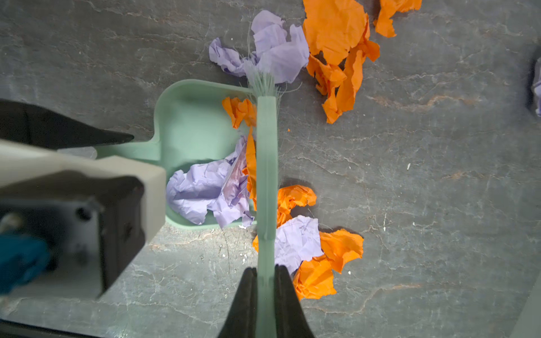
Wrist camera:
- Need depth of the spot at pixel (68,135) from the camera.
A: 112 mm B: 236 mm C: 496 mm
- A
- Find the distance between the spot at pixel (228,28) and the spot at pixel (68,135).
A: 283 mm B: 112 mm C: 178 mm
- C
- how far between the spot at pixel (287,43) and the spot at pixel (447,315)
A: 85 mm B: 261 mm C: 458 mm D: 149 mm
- C
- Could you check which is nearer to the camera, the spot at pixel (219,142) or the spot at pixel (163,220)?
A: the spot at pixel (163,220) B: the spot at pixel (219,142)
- A
